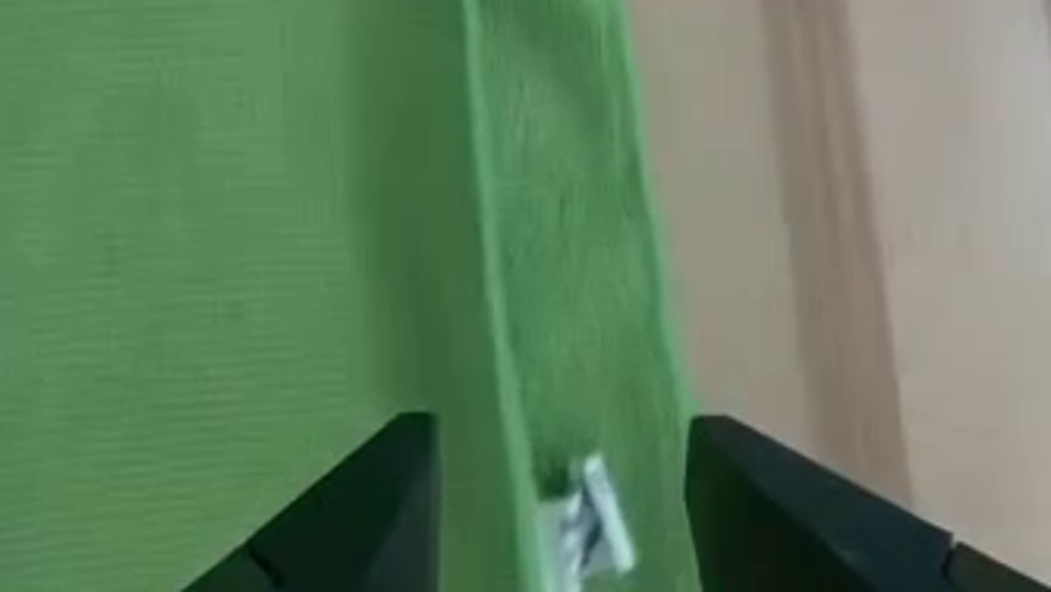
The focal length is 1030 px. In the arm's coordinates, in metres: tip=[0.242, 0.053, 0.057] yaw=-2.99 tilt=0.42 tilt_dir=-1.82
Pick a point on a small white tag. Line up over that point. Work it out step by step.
Small white tag: pixel (586, 530)
Where the gripper would land: (487, 404)
Error right in the picture ≈ 0.018 m
Error up in the picture ≈ -0.022 m
Picture right, in the arm's axes = (cos(yaw), sin(yaw)) = (cos(-2.99), sin(-2.99)) = (-0.989, -0.151)
Picture up, in the arm's axes = (-sin(yaw), cos(yaw)) = (0.151, -0.989)
Move = error right × picture right + error up × picture up = 0.018 × (-0.989, -0.151) + (-0.022) × (0.151, -0.989) = (-0.021, 0.019) m
New position = tip + move = (0.242, 0.053) + (-0.021, 0.019) = (0.221, 0.072) m
Distance to move = √((-0.021)² + 0.019²) = 0.028 m
Lined up before the move (within 0.02 m)? 0.028 ≥ 0.02, so no
